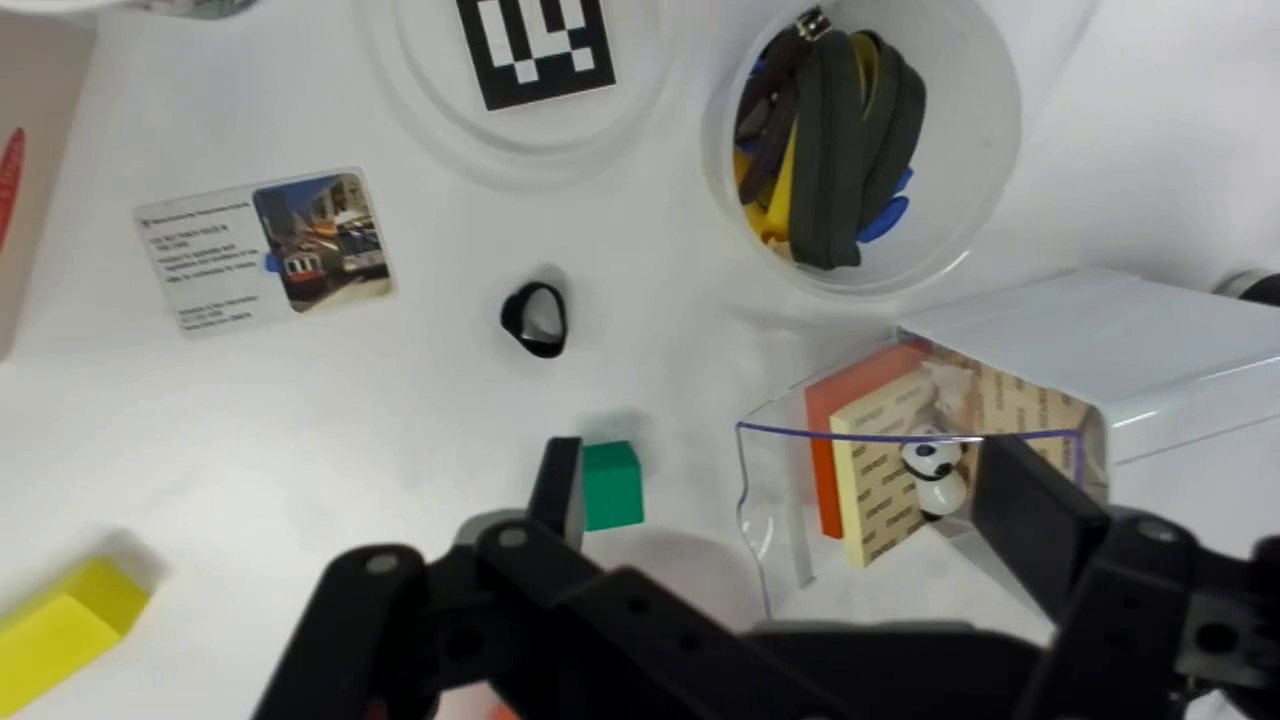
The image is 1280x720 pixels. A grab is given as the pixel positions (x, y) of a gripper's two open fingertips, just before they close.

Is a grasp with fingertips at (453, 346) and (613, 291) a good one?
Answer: Yes

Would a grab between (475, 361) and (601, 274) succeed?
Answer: Yes

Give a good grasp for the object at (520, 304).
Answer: [[502, 356], [583, 282]]

